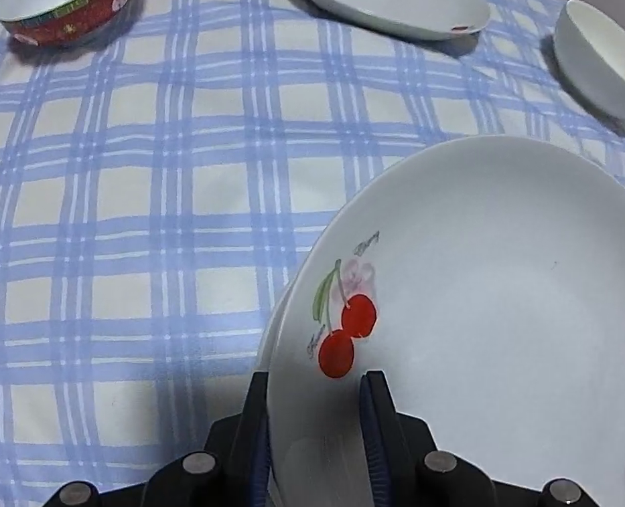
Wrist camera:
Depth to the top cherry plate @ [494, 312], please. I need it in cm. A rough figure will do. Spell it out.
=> Fifteen centimetres
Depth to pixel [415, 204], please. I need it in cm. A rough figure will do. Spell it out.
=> Fourteen centimetres
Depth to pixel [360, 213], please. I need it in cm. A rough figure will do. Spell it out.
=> Thirteen centimetres
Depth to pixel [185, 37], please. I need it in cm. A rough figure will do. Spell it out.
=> Twenty-four centimetres
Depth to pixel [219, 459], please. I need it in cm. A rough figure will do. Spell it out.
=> Eight centimetres
